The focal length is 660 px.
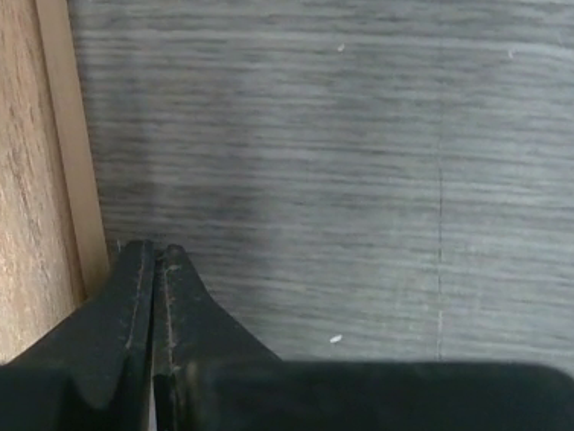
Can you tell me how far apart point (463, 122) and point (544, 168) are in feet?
0.06

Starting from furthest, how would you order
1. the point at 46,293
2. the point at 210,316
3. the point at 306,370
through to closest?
the point at 46,293 → the point at 210,316 → the point at 306,370

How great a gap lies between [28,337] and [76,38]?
64 mm

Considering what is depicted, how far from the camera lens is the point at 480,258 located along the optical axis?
150mm

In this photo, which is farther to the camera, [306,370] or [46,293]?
[46,293]

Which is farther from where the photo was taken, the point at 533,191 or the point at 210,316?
the point at 533,191

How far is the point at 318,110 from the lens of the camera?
14.2 cm

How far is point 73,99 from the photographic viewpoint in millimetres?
133

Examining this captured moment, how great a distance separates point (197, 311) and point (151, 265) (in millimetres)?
28

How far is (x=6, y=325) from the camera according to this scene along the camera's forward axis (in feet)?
0.41

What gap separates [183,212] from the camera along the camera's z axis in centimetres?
14.6

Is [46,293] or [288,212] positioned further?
[288,212]

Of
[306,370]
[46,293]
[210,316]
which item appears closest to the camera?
[306,370]

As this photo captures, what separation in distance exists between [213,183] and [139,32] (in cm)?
3.7

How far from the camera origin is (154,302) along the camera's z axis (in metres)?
0.11

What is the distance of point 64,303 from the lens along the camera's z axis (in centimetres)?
12.6

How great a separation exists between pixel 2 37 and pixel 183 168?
0.05 m

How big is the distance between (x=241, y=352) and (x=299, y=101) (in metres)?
0.07

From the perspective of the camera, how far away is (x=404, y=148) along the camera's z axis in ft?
0.47

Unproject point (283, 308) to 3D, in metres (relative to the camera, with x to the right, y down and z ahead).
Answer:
(-0.001, 0.021, 0.151)

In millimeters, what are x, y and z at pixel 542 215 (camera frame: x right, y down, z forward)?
(52, 0, 149)

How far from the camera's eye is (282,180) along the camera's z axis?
145 millimetres

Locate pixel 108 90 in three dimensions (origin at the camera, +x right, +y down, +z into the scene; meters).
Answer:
(-0.039, -0.027, 0.139)
